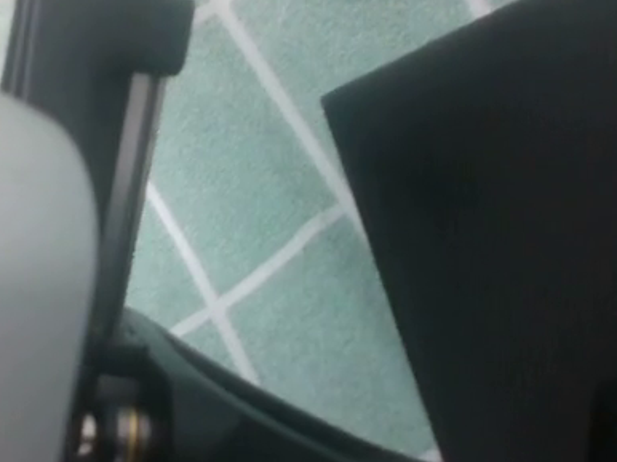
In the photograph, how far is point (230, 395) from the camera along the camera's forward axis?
0.439ft

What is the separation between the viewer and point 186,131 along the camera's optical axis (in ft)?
0.688

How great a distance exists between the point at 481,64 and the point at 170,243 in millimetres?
94

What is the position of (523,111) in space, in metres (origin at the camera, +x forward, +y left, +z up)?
(0.138, -0.030, 0.017)

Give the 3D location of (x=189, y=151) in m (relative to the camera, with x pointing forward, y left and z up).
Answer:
(0.209, 0.026, 0.017)

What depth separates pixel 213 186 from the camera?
0.205 m

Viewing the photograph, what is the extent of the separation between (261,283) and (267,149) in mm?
28

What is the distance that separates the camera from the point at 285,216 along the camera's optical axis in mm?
195

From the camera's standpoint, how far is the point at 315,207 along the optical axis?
192 mm

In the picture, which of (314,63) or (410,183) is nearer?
(410,183)

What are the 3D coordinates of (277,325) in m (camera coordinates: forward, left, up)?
(0.196, 0.006, -0.019)

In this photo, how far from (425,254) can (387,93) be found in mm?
25

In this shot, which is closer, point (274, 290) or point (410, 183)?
point (410, 183)

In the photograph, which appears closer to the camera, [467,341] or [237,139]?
[467,341]

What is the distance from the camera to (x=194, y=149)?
208mm

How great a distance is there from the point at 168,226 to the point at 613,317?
108mm

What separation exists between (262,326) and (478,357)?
6.5 cm

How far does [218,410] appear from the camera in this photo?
5.12 inches

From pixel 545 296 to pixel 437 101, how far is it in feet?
0.108

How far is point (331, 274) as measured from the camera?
0.190m

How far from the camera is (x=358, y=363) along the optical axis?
187mm
